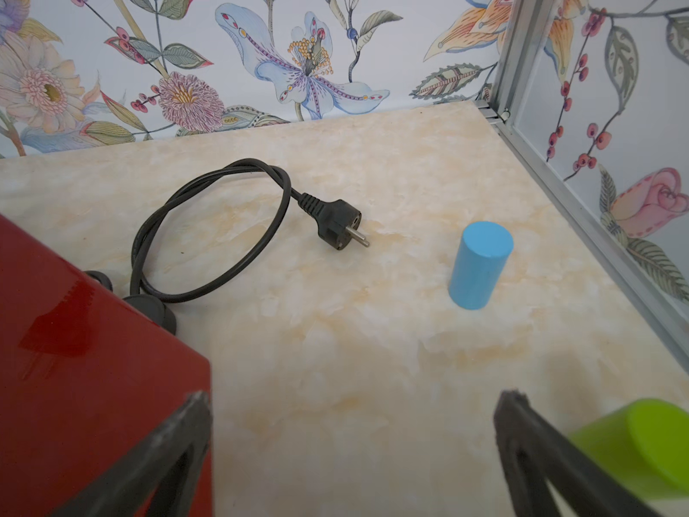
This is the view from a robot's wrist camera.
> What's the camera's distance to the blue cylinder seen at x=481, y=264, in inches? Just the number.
7.0
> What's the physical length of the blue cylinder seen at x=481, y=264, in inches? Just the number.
2.4
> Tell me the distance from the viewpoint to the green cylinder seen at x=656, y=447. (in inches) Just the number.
4.3
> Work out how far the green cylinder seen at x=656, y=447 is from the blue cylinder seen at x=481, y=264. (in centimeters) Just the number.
9.9
